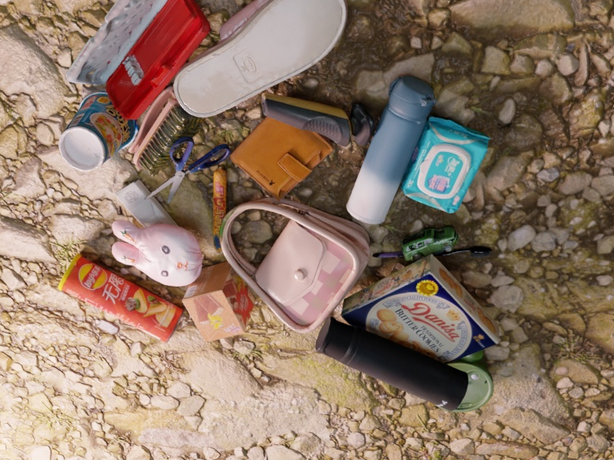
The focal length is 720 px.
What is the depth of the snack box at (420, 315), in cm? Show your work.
Edge pixels: (349, 324), (449, 271)
Physical size ≈ 18.2 cm
Apparent size = √((449 - 349)² + (324 - 271)²) = 113 px
Distance = focal length × physical size / apparent size = 720 × 18.2 / 113 = 116.0 cm
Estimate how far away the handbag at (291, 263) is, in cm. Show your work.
Edge pixels: (232, 209), (344, 297)
Physical size ≈ 23.2 cm
Apparent size = √((344 - 232)² + (297 - 209)²) = 142 px
Distance = focal length × physical size / apparent size = 720 × 23.2 / 142 = 117.6 cm
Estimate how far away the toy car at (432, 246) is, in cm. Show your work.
Edge pixels: (401, 250), (457, 234)
Physical size ≈ 9.2 cm
Apparent size = √((457 - 401)² + (250 - 234)²) = 58 px
Distance = focal length × physical size / apparent size = 720 × 9.2 / 58 = 114.2 cm
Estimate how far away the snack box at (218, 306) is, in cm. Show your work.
Edge pixels: (203, 268), (240, 334)
Physical size ≈ 13.0 cm
Apparent size = √((240 - 203)² + (334 - 268)²) = 76 px
Distance = focal length × physical size / apparent size = 720 × 13.0 / 76 = 123.2 cm
